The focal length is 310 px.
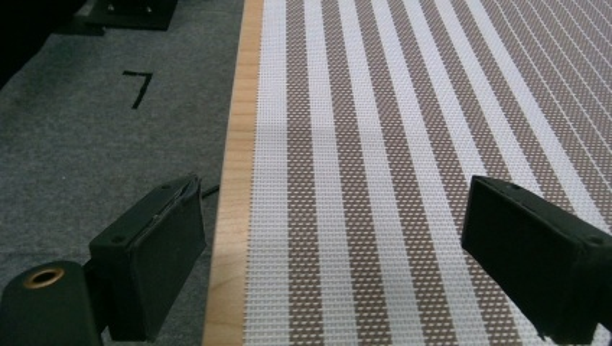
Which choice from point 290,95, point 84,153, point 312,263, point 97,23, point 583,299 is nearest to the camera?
point 583,299

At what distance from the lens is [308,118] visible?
150 mm

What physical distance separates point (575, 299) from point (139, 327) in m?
0.09

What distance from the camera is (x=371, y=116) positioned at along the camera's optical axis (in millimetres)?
154

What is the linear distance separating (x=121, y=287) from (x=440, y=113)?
153 mm

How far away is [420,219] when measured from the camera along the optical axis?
0.13m

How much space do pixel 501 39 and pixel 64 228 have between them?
90.0 centimetres

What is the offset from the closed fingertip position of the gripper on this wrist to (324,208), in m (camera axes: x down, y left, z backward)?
(0.007, 0.002, -0.013)

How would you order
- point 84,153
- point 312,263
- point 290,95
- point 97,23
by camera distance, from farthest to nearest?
point 97,23
point 84,153
point 290,95
point 312,263

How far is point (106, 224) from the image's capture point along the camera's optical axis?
74.5 cm

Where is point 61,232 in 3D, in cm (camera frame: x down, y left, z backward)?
(13.9, 57.1, -72.4)

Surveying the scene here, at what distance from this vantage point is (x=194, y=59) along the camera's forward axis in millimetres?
1056

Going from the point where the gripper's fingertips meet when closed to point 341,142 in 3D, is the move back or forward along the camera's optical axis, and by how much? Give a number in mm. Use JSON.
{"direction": "forward", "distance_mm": 31}

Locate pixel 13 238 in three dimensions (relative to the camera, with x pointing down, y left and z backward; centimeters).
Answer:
(14.9, 66.6, -70.8)

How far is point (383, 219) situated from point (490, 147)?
0.07 meters

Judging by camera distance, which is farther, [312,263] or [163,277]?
[312,263]

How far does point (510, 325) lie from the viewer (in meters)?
0.11

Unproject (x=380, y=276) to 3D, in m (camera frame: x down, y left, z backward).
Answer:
(0.038, -0.027, -0.114)

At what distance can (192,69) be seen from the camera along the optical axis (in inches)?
40.62

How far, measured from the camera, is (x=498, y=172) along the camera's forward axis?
0.468 ft

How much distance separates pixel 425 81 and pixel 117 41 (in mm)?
1226

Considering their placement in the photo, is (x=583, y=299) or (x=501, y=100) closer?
(x=583, y=299)

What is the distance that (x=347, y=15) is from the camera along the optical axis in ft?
0.64

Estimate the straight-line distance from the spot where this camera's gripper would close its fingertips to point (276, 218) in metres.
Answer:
0.03

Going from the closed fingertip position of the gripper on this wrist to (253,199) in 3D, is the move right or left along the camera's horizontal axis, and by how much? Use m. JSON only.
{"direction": "left", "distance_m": 0.031}

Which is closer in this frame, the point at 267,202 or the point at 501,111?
the point at 267,202

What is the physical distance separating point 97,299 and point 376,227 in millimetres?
93
